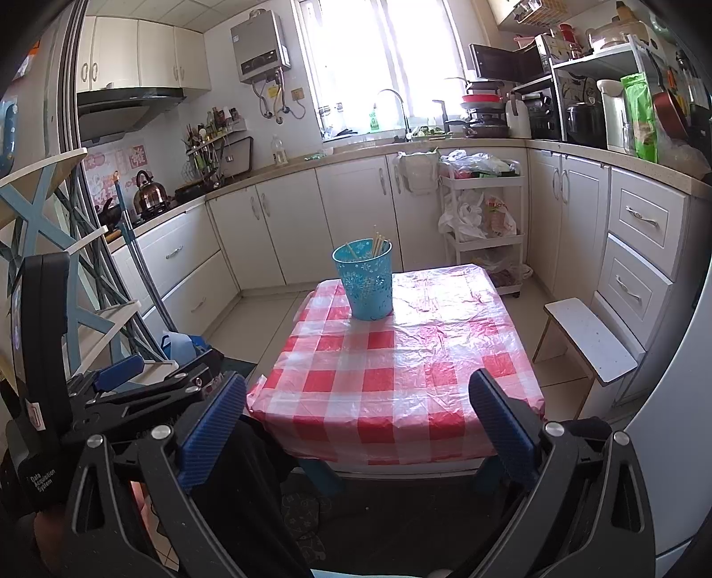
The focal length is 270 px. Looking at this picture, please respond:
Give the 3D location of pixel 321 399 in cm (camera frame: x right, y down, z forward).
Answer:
(-6.5, 17.8, 45.8)

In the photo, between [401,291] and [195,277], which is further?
[195,277]

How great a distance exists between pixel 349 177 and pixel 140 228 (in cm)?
109.5

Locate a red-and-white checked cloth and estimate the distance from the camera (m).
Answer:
[401,356], 0.521 m

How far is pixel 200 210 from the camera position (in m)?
1.43

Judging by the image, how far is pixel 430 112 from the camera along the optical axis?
153.6 cm

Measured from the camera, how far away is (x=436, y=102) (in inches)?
53.05

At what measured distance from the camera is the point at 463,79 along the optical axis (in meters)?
1.21

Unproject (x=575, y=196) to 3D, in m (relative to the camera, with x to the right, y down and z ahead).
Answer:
(0.830, -0.387, 0.747)

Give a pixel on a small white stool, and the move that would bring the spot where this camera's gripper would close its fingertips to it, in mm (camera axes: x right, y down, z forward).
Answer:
(588,338), offset (693, 86, 474)

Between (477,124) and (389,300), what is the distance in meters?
1.15

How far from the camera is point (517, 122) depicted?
1.07m

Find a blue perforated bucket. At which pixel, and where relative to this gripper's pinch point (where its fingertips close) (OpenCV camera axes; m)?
(367, 279), offset (0.020, -0.076, 0.448)

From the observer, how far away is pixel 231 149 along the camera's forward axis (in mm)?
1693

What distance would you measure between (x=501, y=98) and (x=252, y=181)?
4.958ft

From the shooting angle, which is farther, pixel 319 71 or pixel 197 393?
pixel 319 71

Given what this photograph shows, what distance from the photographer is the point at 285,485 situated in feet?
2.25

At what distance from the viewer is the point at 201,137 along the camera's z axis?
61.82 inches

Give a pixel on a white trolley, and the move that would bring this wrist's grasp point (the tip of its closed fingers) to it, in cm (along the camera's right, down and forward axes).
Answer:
(481, 222), offset (58.0, -39.1, 103.8)

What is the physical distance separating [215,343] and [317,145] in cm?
147.0

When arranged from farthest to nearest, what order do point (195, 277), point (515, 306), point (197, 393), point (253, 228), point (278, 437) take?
point (253, 228)
point (195, 277)
point (515, 306)
point (278, 437)
point (197, 393)
